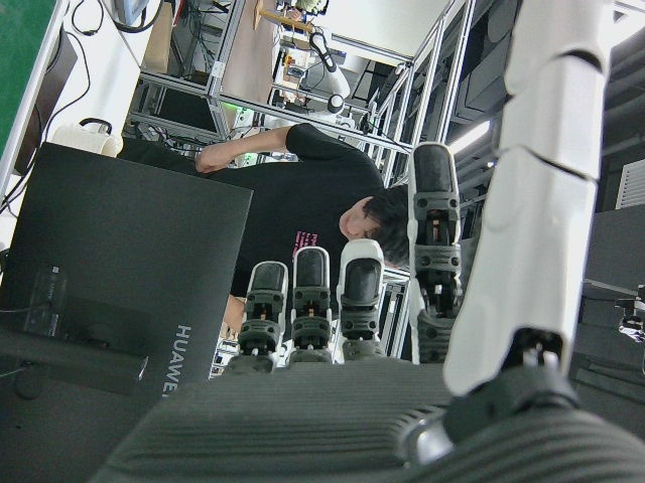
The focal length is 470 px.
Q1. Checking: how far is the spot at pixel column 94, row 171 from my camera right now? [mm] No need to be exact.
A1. 674

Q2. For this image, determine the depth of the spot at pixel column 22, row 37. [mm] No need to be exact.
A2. 288

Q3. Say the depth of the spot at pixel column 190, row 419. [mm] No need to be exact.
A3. 83

